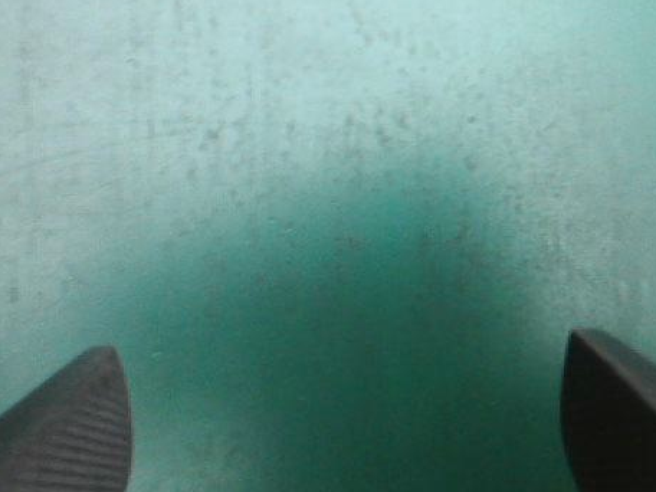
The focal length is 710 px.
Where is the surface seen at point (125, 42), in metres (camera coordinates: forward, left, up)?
(0.287, 0.082, 0.083)

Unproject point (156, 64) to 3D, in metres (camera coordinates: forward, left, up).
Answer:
(0.292, 0.071, 0.076)

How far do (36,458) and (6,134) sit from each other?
0.676ft

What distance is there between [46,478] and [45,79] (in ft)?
0.70

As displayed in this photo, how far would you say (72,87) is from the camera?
0.28m

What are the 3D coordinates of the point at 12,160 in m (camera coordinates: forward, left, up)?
(0.267, 0.117, 0.032)

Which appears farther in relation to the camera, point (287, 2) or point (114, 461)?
point (287, 2)

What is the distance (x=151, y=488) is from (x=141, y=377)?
0.139 ft

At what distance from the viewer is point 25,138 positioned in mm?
269

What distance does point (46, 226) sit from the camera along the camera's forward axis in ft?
0.89

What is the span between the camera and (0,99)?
0.869ft

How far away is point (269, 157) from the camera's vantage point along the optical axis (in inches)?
11.87

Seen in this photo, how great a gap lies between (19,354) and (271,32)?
16.7 cm

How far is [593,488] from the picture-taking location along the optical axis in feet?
0.36

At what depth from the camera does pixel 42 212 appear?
0.891 feet

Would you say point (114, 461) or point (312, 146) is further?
point (312, 146)

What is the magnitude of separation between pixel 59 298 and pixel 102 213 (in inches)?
1.41

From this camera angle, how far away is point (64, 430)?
0.318ft

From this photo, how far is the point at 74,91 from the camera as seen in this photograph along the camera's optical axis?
0.909ft

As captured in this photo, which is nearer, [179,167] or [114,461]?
[114,461]
